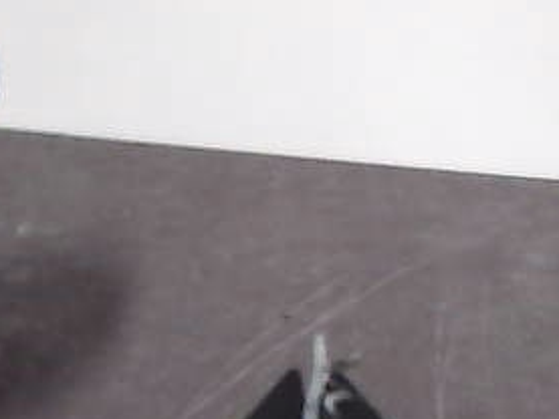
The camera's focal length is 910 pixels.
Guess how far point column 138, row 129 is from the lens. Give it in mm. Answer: Close to 787 mm.
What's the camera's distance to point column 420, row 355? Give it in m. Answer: Looks like 0.517 m.
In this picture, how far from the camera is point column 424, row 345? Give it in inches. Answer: 20.7 in or so.
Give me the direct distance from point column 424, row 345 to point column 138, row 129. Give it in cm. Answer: They're about 36.4 cm apart.
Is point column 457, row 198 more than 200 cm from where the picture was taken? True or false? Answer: false
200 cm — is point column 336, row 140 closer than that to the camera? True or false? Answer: true
